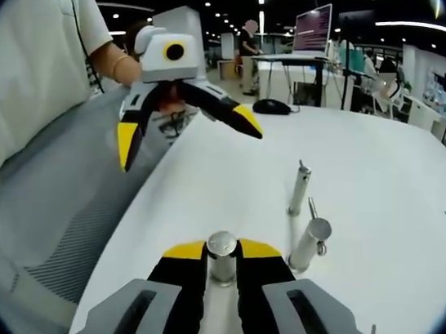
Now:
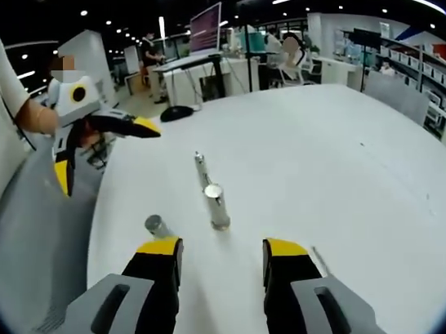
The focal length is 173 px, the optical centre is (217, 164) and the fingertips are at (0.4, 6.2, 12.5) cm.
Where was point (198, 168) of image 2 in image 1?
[298, 184]
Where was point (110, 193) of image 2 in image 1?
[174, 166]
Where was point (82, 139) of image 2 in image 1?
[162, 103]
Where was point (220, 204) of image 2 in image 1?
[323, 251]
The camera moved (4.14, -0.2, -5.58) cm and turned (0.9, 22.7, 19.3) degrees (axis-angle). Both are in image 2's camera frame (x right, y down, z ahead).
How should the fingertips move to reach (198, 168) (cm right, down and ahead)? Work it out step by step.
Match in image 1: (298, 184)
Lens distortion: too large to triangulate
Estimated depth ~ 23.7 cm
Right of the camera = (x - centre x) * depth / focal length = (198 - 217) * 23.7 / 173 = -2.6 cm
Down from the camera = (y - centre y) * depth / focal length = (168 - 164) * 23.7 / 173 = 0.5 cm
Offset = (right, down, depth) - fingertips = (-2.6, 0.5, 23.7) - (0.4, 6.2, 12.5) = (-3.0, -5.7, 11.2) cm
Would the fingertips close on that exact spot? no
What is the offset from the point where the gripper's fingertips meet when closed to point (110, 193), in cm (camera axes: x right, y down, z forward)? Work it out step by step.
Match in image 1: (174, 166)
Lens distortion: too large to triangulate
Estimated depth ~ 28.8 cm
Right of the camera ~ -20.7 cm
Down from the camera ~ 5.6 cm
Offset = (right, down, depth) - fingertips = (-20.7, 5.6, 28.8) - (0.4, 6.2, 12.5) = (-21.1, -0.6, 16.3) cm
Would the fingertips close on that exact spot? no
